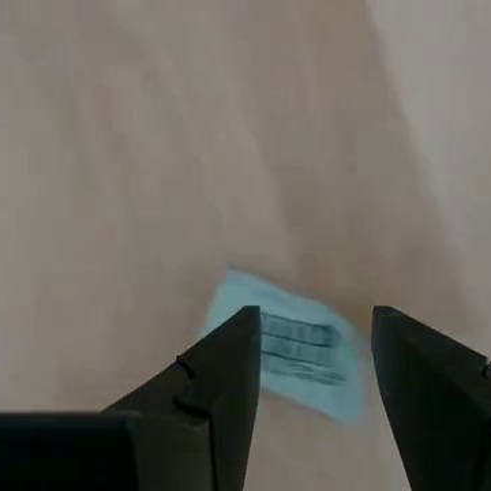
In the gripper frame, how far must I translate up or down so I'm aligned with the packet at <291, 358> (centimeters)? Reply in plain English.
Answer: In the gripper's frame, the packet at <291, 358>'s up/down displacement from the approach line is 2.9 cm down.
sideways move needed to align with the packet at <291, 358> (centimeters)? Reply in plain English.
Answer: I need to move sideways to line up with the packet at <291, 358>, and the move is 0.4 cm to the left.
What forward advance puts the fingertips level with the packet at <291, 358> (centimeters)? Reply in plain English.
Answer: In the gripper's forward direction, the gap from the tips to the packet at <291, 358> measures 2.6 cm.
